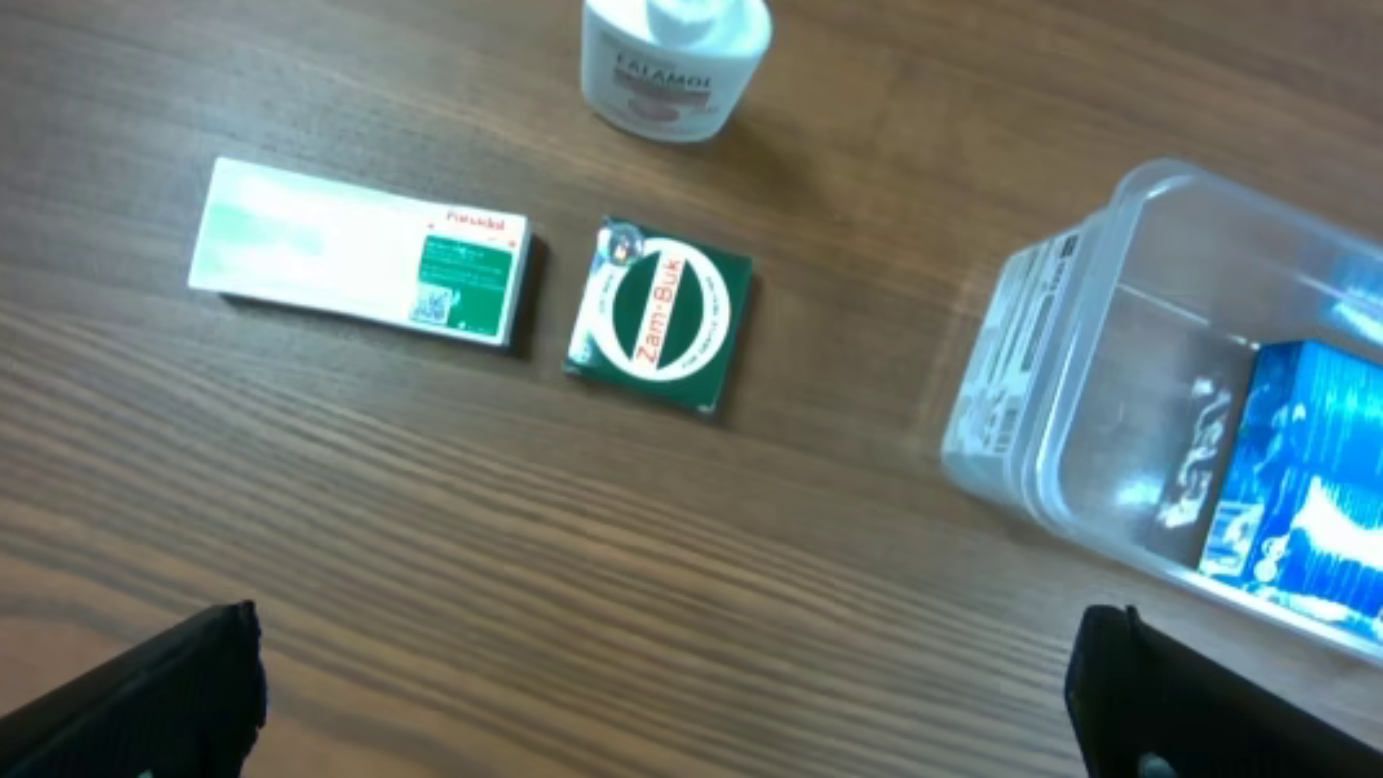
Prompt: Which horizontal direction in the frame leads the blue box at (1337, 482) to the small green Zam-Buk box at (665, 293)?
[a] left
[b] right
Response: [a]

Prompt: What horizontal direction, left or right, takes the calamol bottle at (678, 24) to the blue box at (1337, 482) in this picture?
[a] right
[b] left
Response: [a]

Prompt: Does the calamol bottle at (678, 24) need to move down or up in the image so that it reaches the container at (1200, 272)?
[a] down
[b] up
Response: [a]

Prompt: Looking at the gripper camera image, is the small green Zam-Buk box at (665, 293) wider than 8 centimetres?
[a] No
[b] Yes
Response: [a]

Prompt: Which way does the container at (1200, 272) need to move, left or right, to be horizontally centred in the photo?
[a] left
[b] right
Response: [a]

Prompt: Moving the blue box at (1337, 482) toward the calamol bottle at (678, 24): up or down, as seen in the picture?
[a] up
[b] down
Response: [a]

